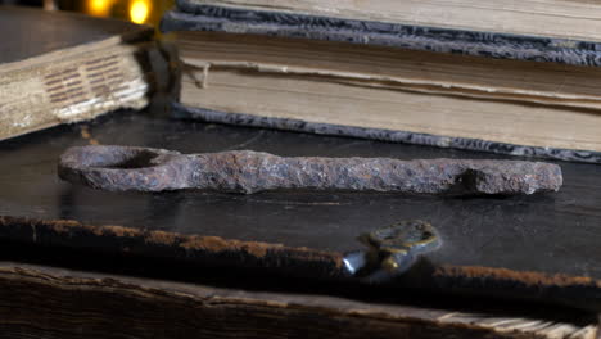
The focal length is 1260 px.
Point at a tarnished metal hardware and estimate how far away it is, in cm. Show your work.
Position in the image: (298, 172)
Edges: (59, 168), (560, 180)
Span in pixels = sqrt((560 - 59)^2 + (180 - 168)^2) = 501 px
True span: about 12.2 cm
Distance = focal length * true span / span in pixels = 1260 * 12.2 / 501 = 30.7 cm
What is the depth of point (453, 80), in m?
0.34
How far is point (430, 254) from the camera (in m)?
0.28
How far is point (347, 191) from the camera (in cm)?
30.9
